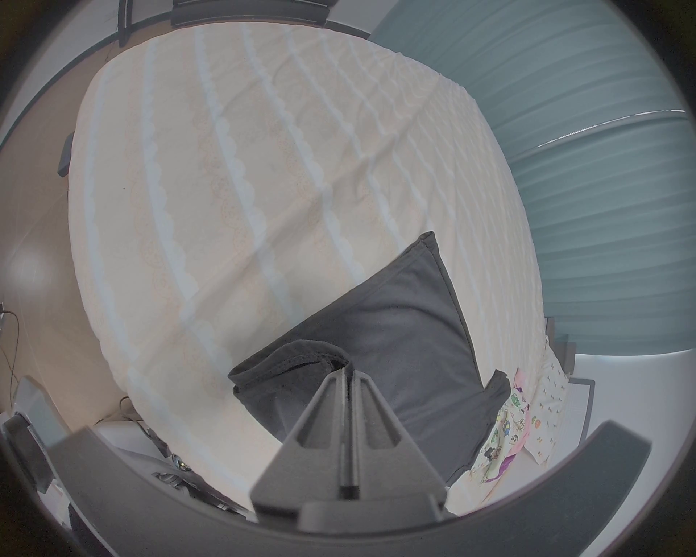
The distance between the lens and point (x=486, y=219) is 0.394 metres.
The distance from the camera to point (x=496, y=292) comes out to 0.388 metres.
The z-distance from the camera to point (x=502, y=334) is 0.403 metres.
The depth of point (x=292, y=172) minus the depth of point (x=215, y=370) comes out to 0.045 metres.
